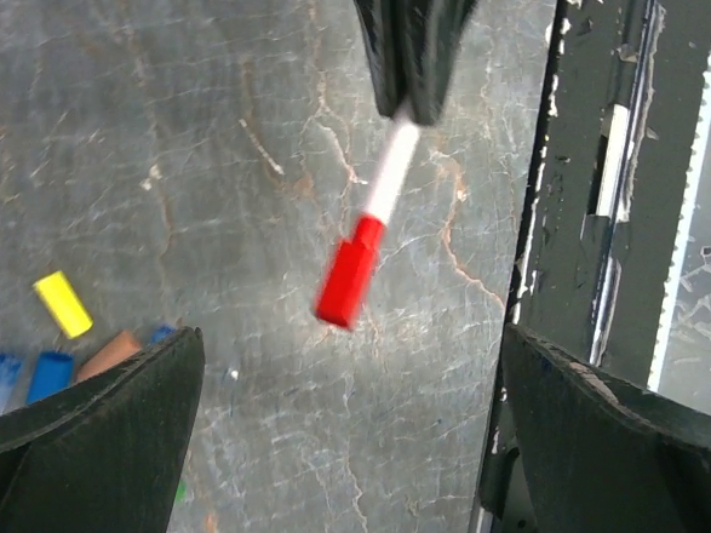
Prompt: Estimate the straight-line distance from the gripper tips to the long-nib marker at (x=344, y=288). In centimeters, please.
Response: roughly 1.4 centimeters

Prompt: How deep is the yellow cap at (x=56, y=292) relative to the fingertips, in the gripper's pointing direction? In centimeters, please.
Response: 6.7 centimeters.

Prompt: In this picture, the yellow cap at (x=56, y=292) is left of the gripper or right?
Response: Looks like left.

